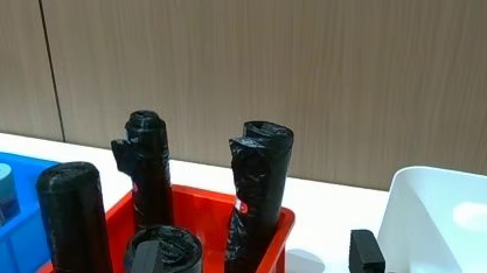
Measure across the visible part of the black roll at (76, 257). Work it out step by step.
Real span ≈ 4.1 cm
Endpoints: (52, 261), (108, 253)
Apparent span = √((108 - 52)² + (261 - 253)²) = 57 px
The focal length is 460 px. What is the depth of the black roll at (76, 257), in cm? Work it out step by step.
Distance from the camera = focal length · real span / apparent span = 460 · 4.1 / 57 = 33.1 cm
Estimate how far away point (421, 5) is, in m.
0.52
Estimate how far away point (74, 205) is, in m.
0.33
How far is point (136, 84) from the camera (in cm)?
67.5
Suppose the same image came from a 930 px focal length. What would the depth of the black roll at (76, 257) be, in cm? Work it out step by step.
Distance from the camera = focal length · real span / apparent span = 930 · 4.1 / 57 = 66.9 cm
